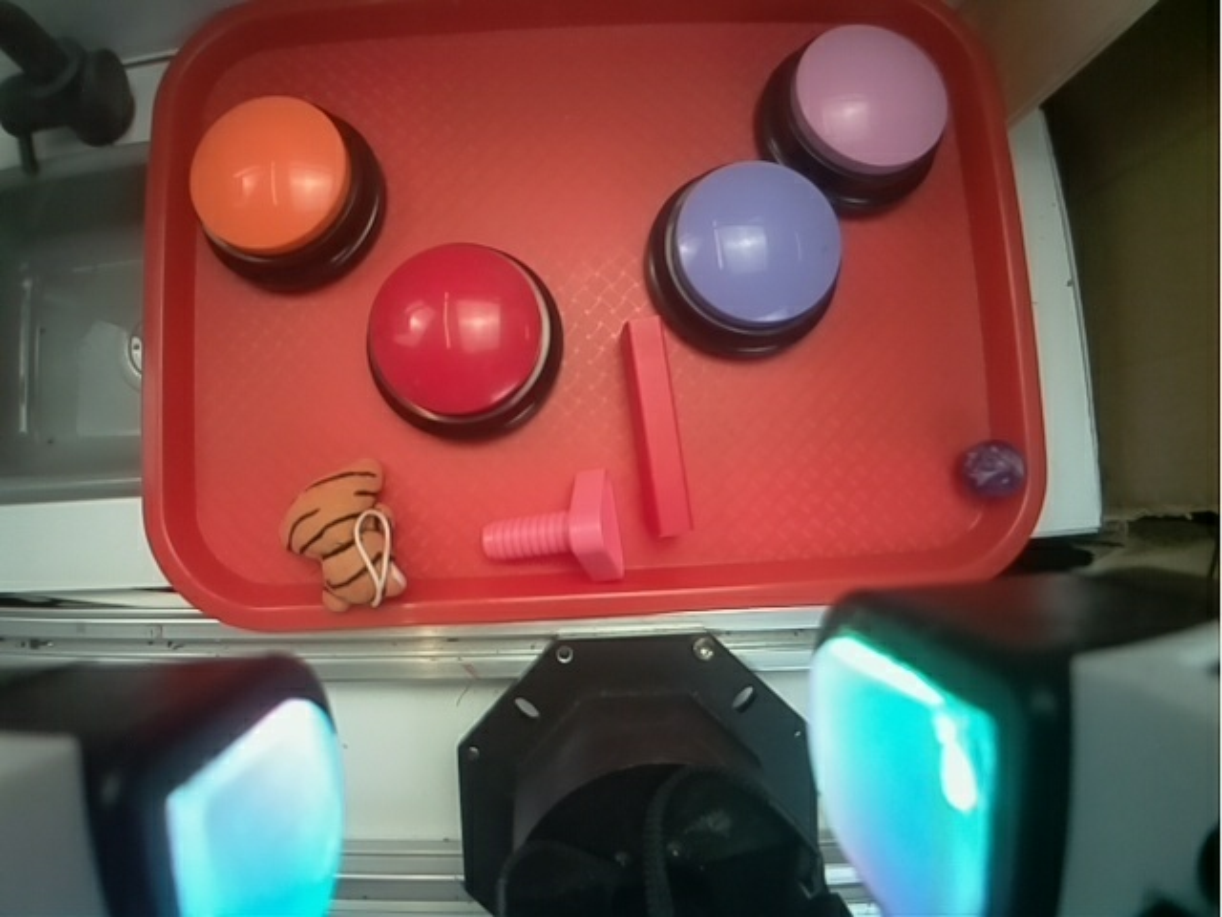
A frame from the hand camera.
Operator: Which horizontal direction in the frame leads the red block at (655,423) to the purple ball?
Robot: right
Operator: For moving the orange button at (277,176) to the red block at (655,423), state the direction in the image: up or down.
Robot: down
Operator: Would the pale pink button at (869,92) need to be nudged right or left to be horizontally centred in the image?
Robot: left
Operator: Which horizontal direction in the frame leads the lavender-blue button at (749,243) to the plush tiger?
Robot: left
